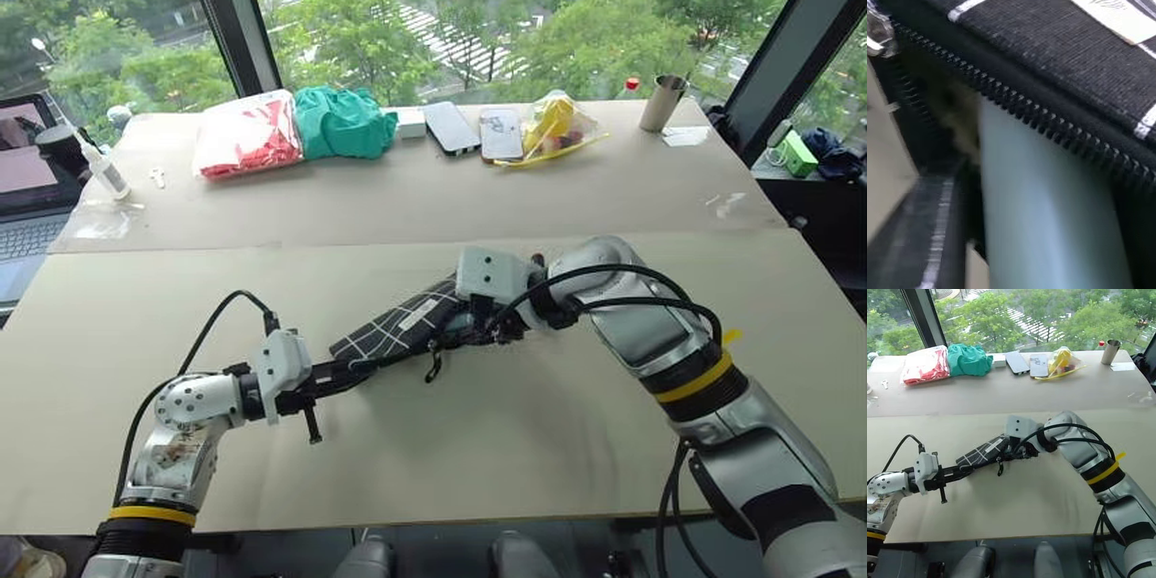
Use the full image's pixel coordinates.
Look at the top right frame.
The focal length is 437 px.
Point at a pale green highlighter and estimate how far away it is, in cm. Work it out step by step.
Position in the image: (1048, 244)
Opposite edges: (986, 246), (1121, 238)
Size in the image = √((1121 - 986)² + (246 - 238)²) = 135 px
True size ≈ 2.3 cm
Depth = focal length × true size / size in the image = 437 × 2.3 / 135 = 7.4 cm
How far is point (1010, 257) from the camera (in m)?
0.072
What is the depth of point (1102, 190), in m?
0.079
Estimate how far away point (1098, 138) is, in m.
0.066
